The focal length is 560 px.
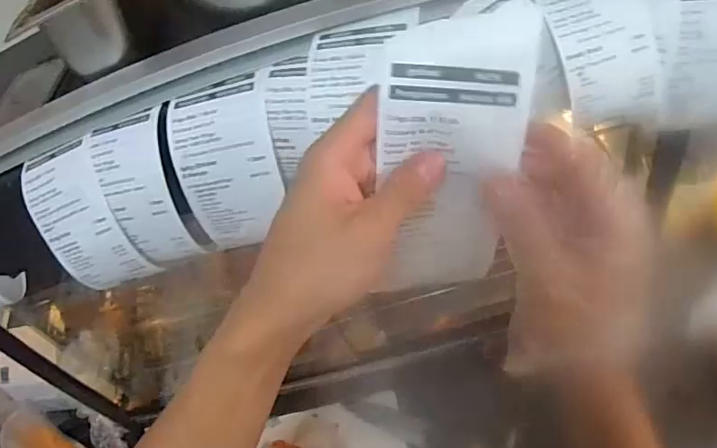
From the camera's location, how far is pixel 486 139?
28.6cm

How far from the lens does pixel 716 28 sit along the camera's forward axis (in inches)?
14.02

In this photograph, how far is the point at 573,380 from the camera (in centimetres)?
30.1

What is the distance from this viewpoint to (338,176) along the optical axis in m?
0.280

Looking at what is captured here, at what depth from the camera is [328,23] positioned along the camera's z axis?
397mm

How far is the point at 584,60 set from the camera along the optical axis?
0.369m

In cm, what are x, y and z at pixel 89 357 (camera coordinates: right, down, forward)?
(-41.6, 19.7, 76.8)

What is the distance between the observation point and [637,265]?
290 millimetres

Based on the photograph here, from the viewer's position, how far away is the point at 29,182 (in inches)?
16.21

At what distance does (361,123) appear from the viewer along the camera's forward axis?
284mm
